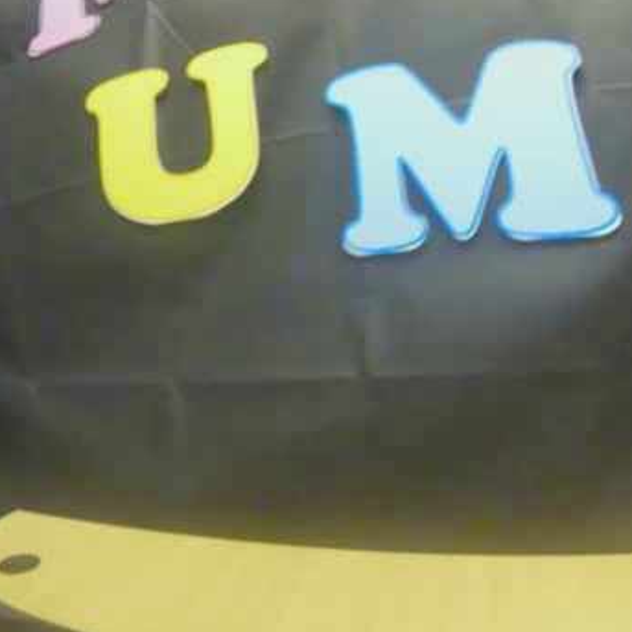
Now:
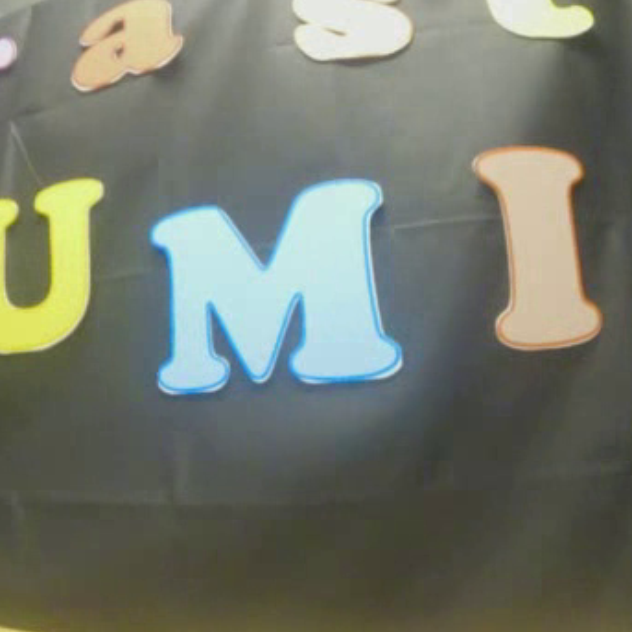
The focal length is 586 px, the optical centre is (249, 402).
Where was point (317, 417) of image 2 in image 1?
[528, 278]
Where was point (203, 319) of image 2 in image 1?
[395, 174]
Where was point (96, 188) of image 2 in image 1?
[258, 51]
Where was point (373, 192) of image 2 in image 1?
[570, 52]
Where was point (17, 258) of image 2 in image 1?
[170, 126]
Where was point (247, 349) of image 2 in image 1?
[448, 203]
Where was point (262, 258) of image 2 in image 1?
[458, 112]
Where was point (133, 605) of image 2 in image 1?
[312, 500]
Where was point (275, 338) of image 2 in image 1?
[479, 191]
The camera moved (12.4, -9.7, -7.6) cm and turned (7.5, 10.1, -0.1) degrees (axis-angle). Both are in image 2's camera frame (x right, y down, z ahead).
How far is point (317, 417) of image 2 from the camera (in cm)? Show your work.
Same point in image 1: (528, 278)
Lens distortion: too large to triangulate
Depth ~ 74.0 cm
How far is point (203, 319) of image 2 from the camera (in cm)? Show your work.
Same point in image 1: (395, 174)
Lens distortion: too large to triangulate
Depth ~ 77.9 cm
